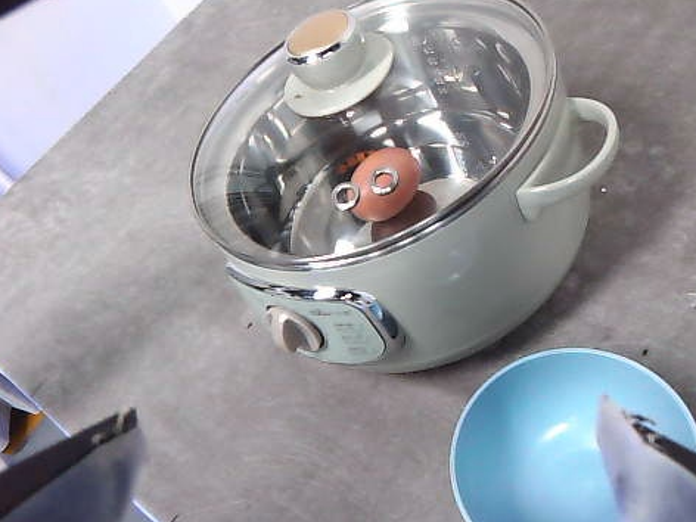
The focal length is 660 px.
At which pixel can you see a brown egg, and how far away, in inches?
(388, 179), 17.4 inches
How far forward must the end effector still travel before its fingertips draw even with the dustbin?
I can't spot any dustbin.
